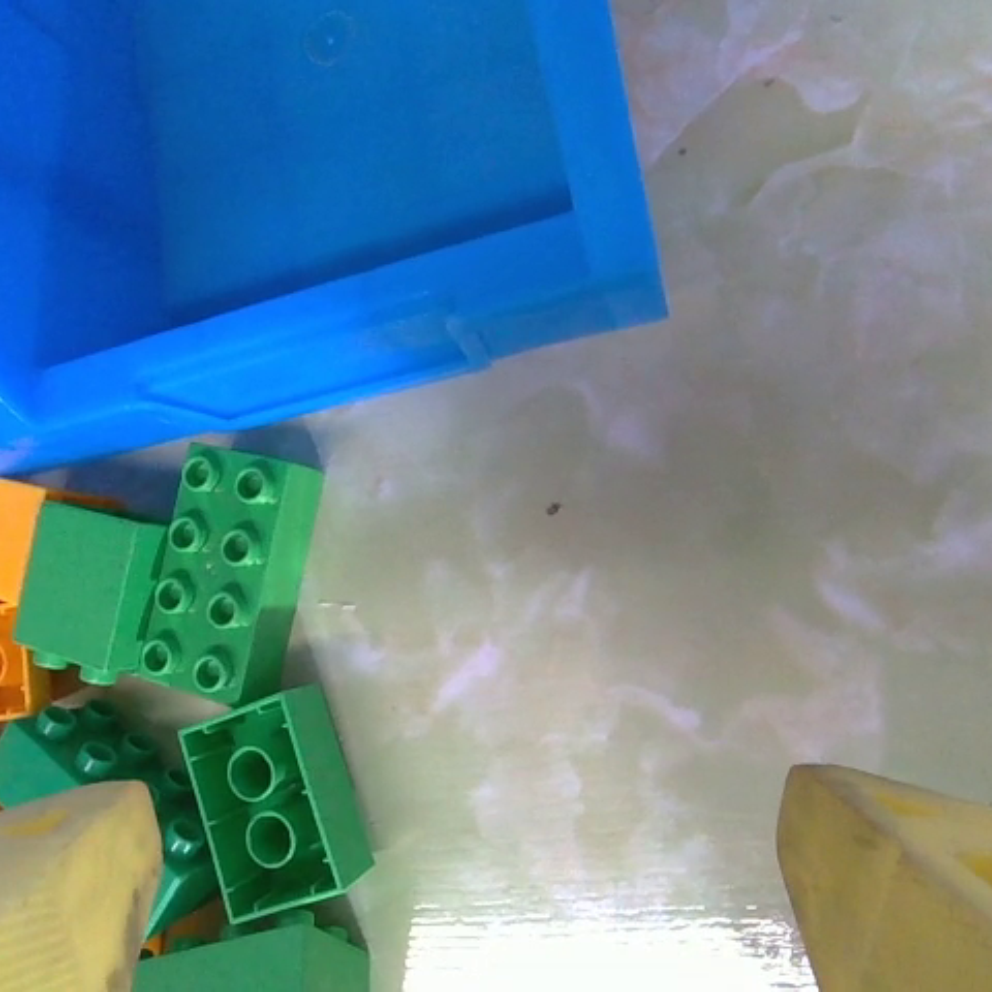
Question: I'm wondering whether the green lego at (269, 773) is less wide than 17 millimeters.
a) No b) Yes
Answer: a) No

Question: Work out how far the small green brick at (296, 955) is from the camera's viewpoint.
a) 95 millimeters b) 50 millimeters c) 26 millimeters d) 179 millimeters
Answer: d) 179 millimeters

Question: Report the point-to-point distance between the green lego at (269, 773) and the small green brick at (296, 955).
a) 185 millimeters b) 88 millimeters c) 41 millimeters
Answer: c) 41 millimeters

